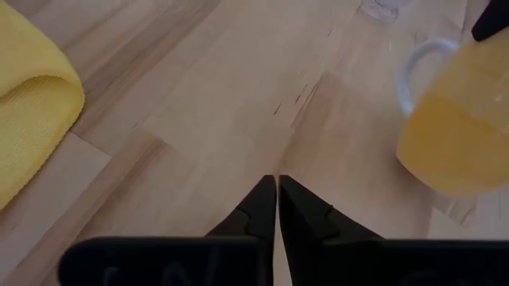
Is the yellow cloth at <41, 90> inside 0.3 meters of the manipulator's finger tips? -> Yes
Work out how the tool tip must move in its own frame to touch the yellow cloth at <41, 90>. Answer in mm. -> Shift 133 millimeters to the left, 35 millimeters up and 50 millimeters forward.
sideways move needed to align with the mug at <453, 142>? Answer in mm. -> 120 millimeters to the right.
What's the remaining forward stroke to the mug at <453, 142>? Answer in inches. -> Around 2.5 inches forward.
